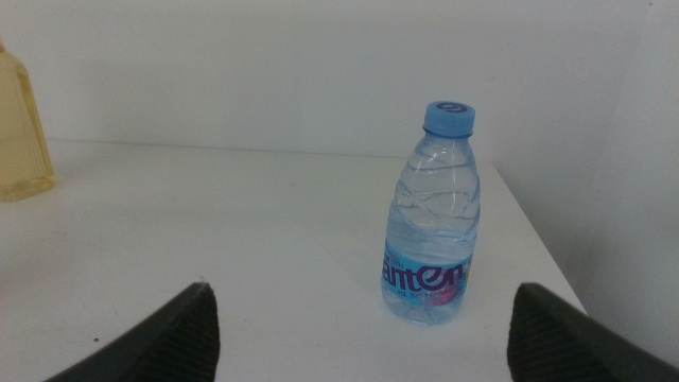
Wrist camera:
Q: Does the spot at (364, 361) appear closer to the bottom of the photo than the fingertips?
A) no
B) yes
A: B)
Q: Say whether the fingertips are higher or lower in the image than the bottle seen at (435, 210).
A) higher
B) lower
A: B)
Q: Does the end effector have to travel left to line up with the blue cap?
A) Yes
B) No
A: B)
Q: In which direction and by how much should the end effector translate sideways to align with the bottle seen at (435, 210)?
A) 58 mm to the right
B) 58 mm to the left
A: A)
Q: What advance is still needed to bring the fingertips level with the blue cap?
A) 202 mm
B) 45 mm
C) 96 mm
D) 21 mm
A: A)
